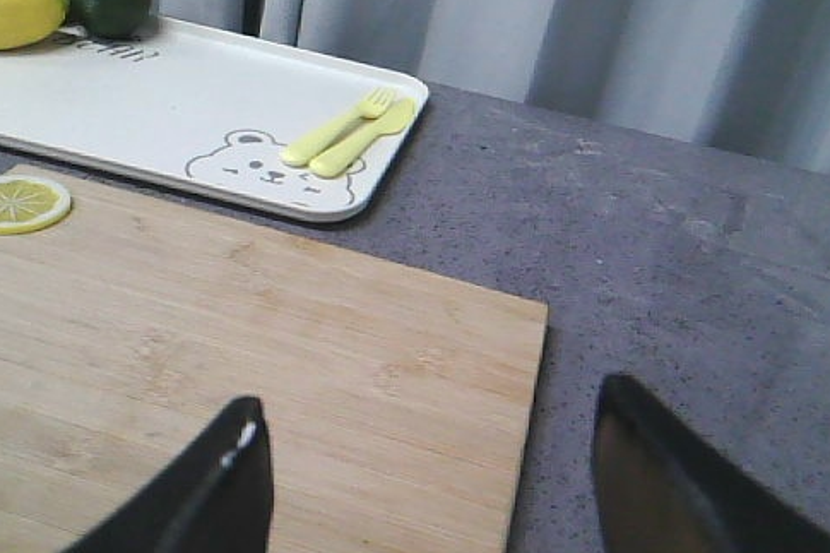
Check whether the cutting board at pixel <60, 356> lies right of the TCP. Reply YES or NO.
NO
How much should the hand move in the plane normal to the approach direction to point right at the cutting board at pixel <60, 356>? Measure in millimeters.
165 to the left, then 118 down
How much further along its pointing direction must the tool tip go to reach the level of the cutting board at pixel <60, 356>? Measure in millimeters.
230
